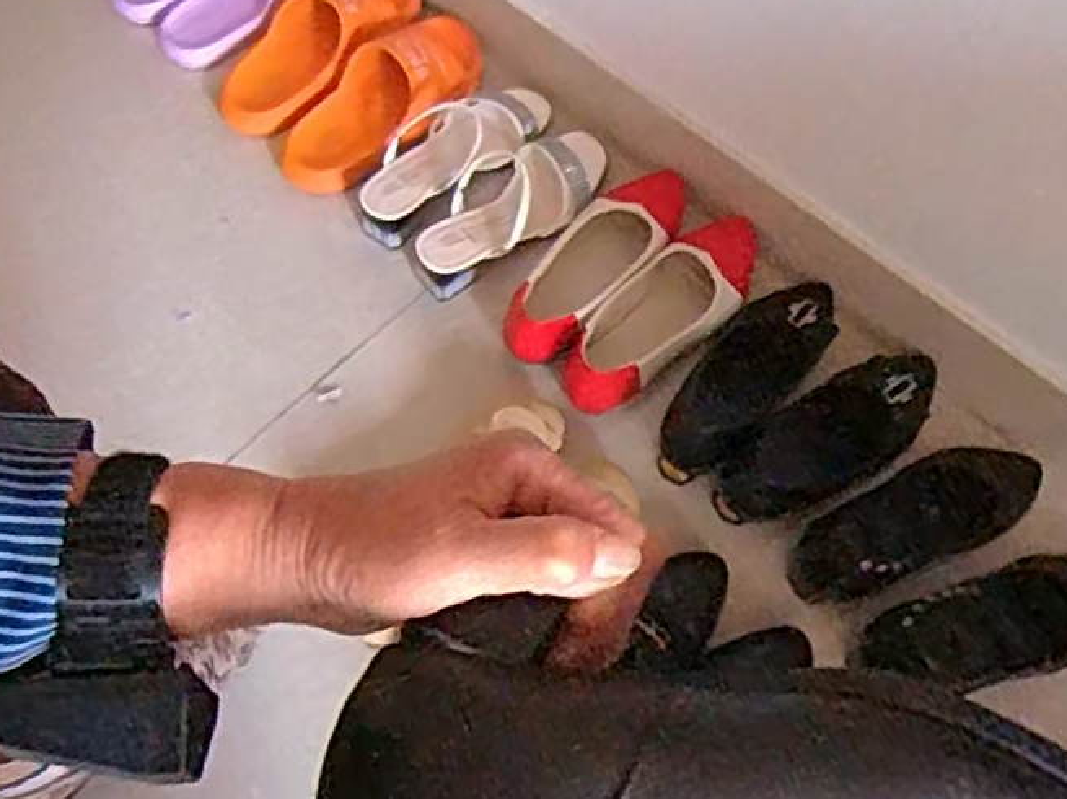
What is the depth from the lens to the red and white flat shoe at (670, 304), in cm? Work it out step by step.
Edge pixels: (564, 394), (756, 236)
Real span across the line of sight ≈ 22.8 cm
Span in the image = √((756 - 564)² + (394 - 236)²) = 249 px
Focal length ≈ 1010 px
Distance = focal length · real span / span in the image = 1010 · 22.8 / 249 = 92.5 cm
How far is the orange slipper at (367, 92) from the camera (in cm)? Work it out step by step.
Edge pixels: (282, 176), (470, 28)
Real span across the line of sight ≈ 24.7 cm
Span in the image = √((470 - 282)² + (176 - 28)²) = 239 px
Distance = focal length · real span / span in the image = 1010 · 24.7 / 239 = 104.4 cm
